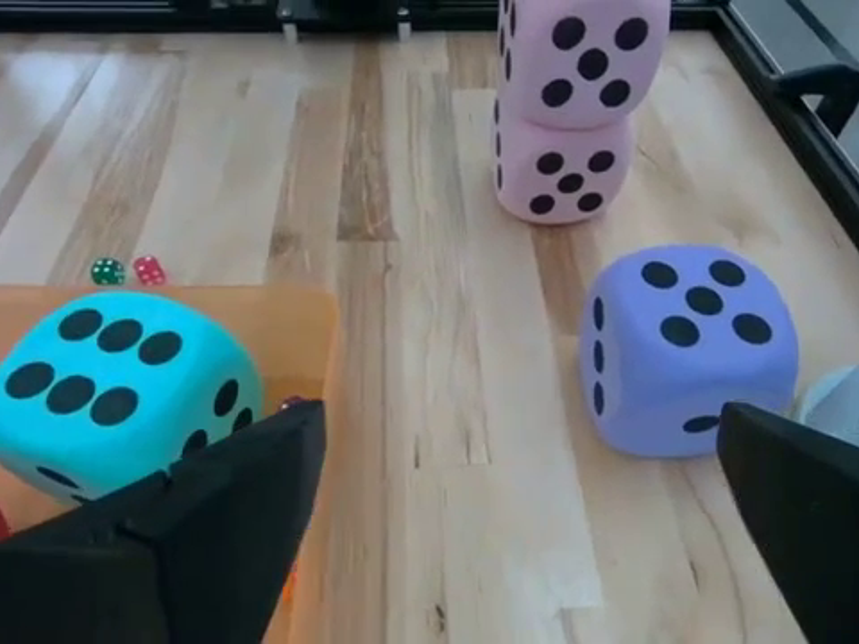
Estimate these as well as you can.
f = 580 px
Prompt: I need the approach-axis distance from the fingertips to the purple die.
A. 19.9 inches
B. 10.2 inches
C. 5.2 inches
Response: C

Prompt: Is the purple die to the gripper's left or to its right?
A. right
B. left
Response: A

